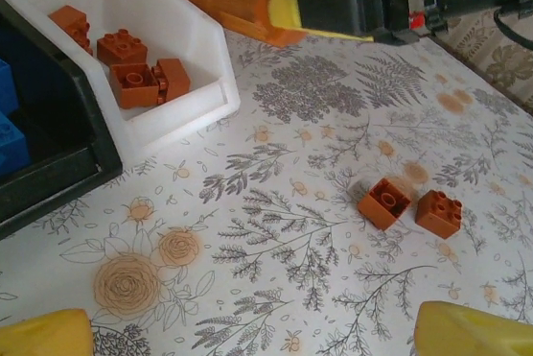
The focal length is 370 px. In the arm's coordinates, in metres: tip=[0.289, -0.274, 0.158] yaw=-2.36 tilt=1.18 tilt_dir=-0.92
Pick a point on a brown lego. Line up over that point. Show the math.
Brown lego: pixel (439, 213)
Where the gripper would land: below the image
Gap right in the image ≈ 0.206 m
Gap up in the image ≈ 0.158 m
Image right, in the arm's axes = (cos(yaw), sin(yaw)) = (cos(-2.36), sin(-2.36)) = (-0.710, -0.704)
Image up, in the arm's axes = (-sin(yaw), cos(yaw)) = (0.704, -0.710)
Move = gap right × image right + gap up × image up = 0.206 × (-0.710, -0.704) + 0.158 × (0.704, -0.710) = (-0.035, -0.257) m
New position = tip + move = (0.289, -0.274) + (-0.035, -0.257) = (0.254, -0.531) m
Distance to move = √((-0.035)² + (-0.257)²) = 0.259 m
Lined up already (within 0.02 m)? 0.259 ≥ 0.02, so no
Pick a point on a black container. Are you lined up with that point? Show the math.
Black container: pixel (73, 153)
Where the gripper would land: below the image
Gap right in the image ≈ -0.083 m
Gap up in the image ≈ 0.125 m
Image right, in the arm's axes = (cos(yaw), sin(yaw)) = (cos(-2.36), sin(-2.36)) = (-0.710, -0.704)
Image up, in the arm's axes = (-sin(yaw), cos(yaw)) = (0.704, -0.710)
Move = gap right × image right + gap up × image up = -0.083 × (-0.710, -0.704) + 0.125 × (0.704, -0.710) = (0.147, -0.030) m
New position = tip + move = (0.289, -0.274) + (0.147, -0.030) = (0.436, -0.304) m
Distance to move = √(0.147² + (-0.030)²) = 0.150 m
Lined up (within 0.02 m)? 0.150 ≥ 0.02, so no
